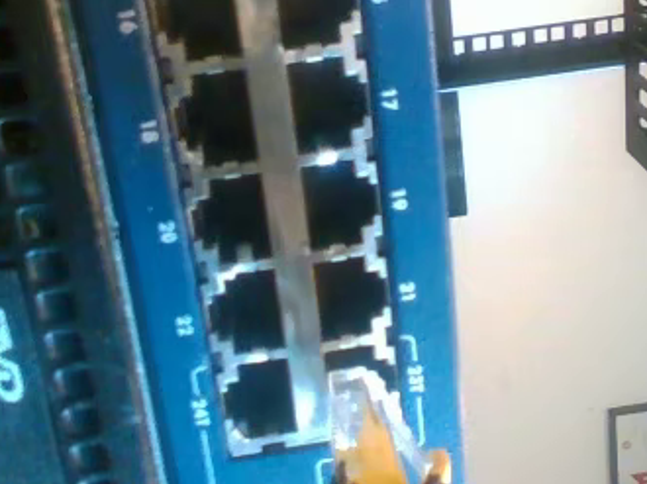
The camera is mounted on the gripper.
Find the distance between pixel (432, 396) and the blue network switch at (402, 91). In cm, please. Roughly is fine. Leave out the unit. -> 5
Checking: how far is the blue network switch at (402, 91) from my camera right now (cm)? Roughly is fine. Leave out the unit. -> 15
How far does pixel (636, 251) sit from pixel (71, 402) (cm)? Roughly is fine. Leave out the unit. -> 350
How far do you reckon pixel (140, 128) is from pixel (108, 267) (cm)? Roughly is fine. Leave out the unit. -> 2
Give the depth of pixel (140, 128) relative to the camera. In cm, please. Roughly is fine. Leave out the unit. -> 15
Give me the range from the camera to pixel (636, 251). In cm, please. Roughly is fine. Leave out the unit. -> 352
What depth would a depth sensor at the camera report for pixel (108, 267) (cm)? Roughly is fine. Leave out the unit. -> 15
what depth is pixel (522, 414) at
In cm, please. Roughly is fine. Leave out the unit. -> 382
